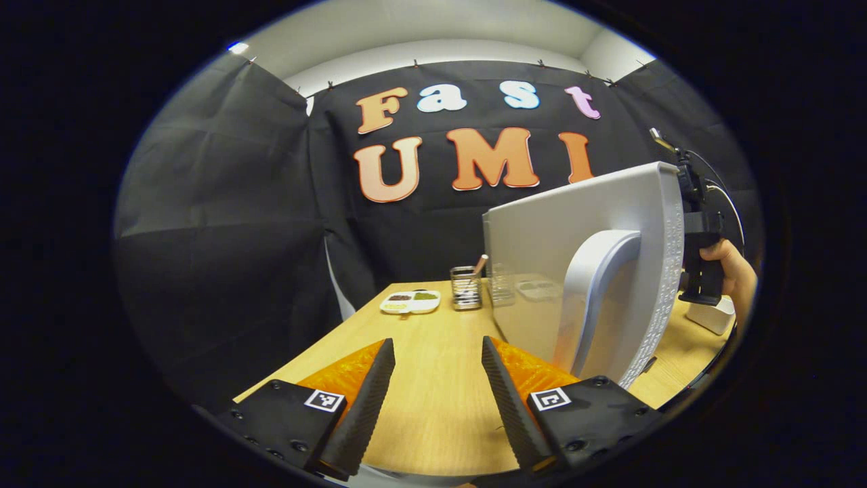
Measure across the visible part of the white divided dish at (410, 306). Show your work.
Real size ≈ 17.8 cm
Edge pixels: (381, 303), (439, 301)
Size in the image = √((439 - 381)² + (303 - 301)²) = 58 px
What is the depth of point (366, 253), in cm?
111.8
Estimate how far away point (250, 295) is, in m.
0.549
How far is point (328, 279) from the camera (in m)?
1.011
